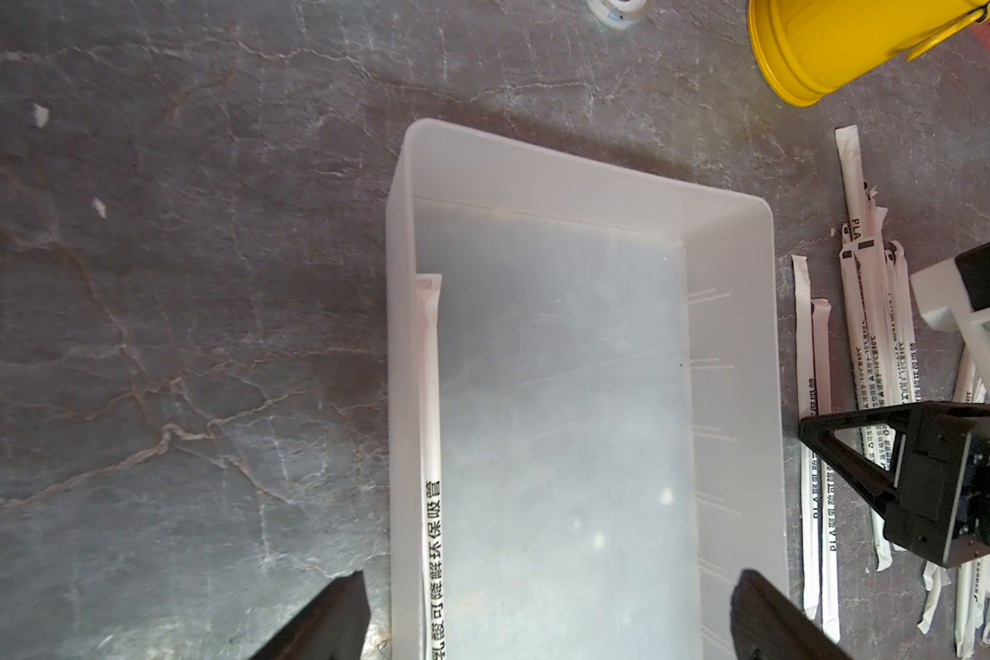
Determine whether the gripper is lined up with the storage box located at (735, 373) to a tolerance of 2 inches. nope
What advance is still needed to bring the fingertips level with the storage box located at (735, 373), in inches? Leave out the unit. 5.1
